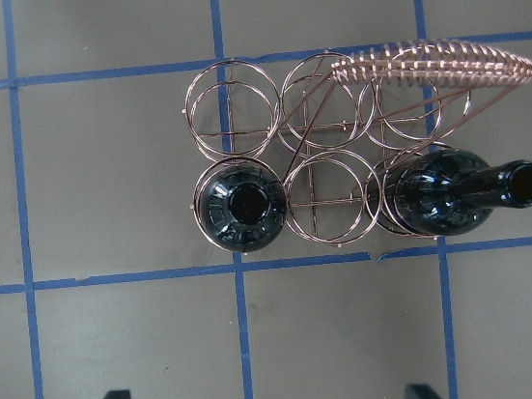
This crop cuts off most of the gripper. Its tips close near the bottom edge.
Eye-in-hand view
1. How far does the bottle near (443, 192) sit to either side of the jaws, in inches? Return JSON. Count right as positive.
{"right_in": 5.9}
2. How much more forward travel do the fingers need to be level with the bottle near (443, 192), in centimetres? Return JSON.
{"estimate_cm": 19.1}
